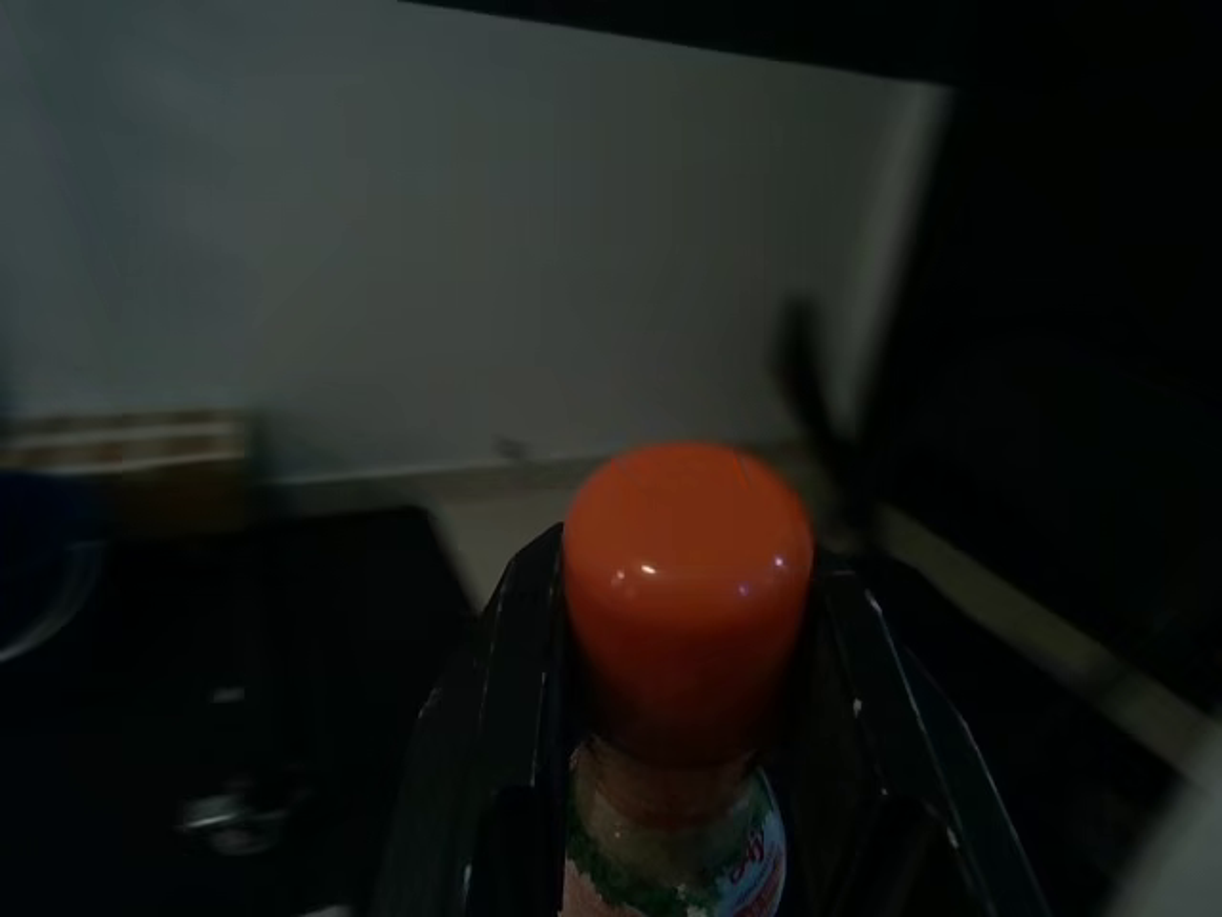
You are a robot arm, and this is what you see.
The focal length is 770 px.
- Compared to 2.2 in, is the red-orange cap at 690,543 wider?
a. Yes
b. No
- b. No
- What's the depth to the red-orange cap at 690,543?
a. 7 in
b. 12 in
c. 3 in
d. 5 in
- c. 3 in
